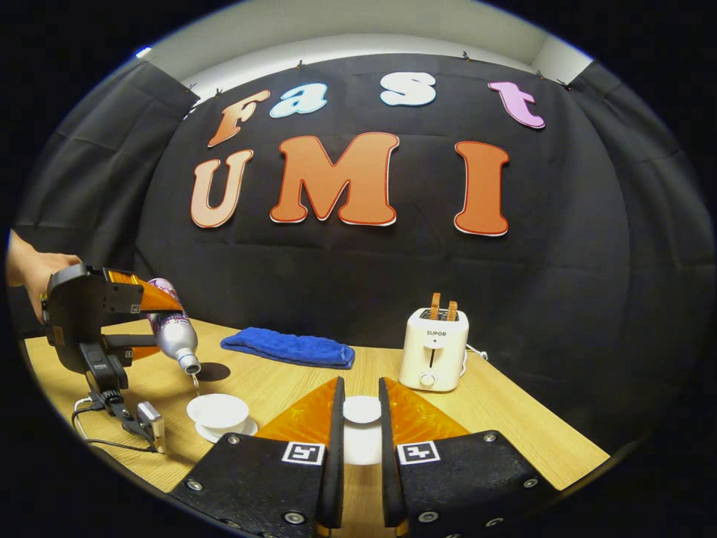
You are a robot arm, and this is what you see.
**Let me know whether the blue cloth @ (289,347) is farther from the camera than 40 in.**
no

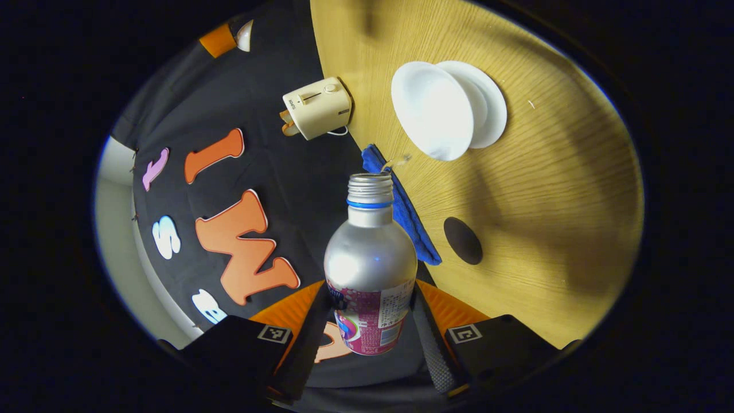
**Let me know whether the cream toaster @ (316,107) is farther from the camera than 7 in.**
yes

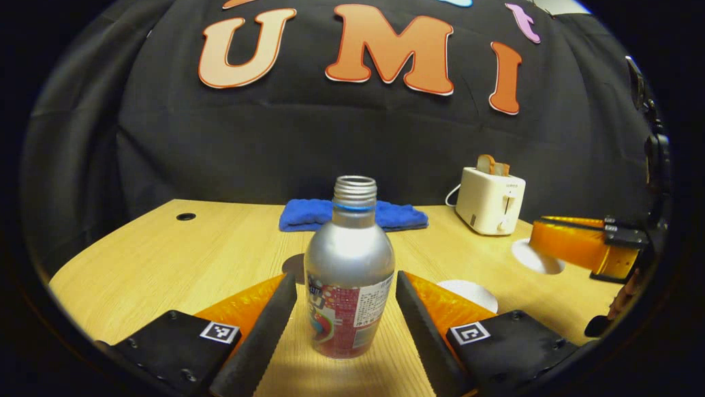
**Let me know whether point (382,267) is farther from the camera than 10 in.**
no

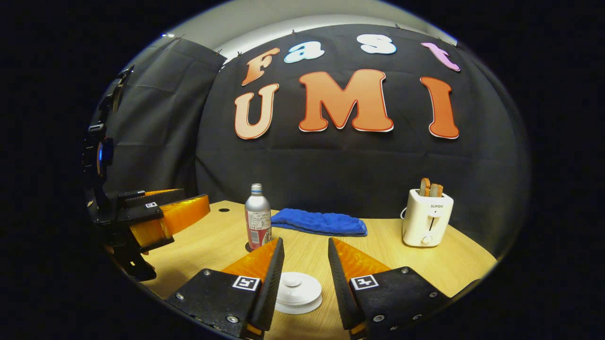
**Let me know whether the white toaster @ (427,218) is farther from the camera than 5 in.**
yes

